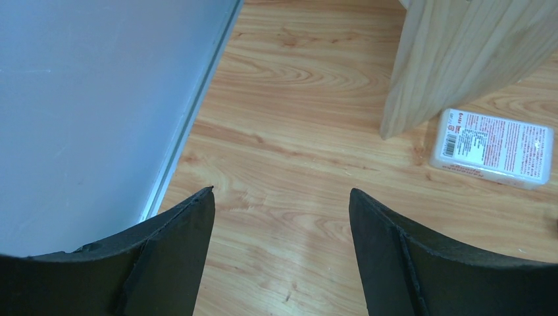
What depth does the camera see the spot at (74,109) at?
roughly 321 mm

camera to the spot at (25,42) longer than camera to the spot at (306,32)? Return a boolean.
false

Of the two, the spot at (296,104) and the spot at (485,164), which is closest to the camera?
the spot at (485,164)

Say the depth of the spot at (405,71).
roughly 230 mm

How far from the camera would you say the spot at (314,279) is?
roughly 334 mm

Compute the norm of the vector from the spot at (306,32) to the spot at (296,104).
roughly 127 mm

